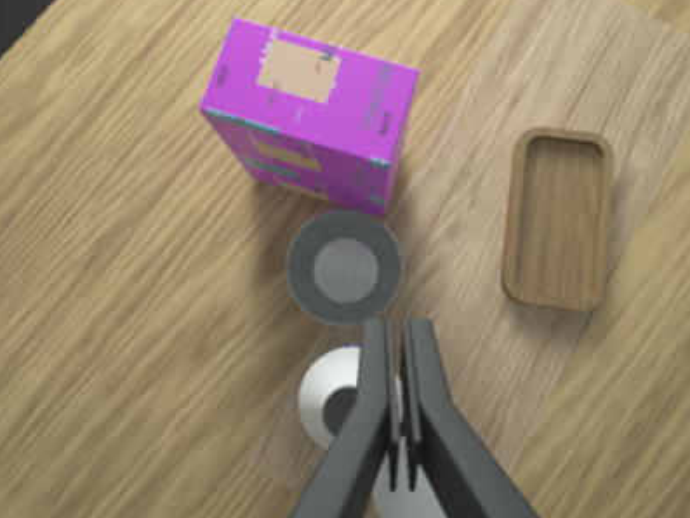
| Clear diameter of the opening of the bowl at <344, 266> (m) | 0.096 meters |
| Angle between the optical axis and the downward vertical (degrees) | 7 deg |
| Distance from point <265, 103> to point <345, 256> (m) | 0.189 meters |
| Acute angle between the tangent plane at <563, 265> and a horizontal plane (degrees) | 0 deg |
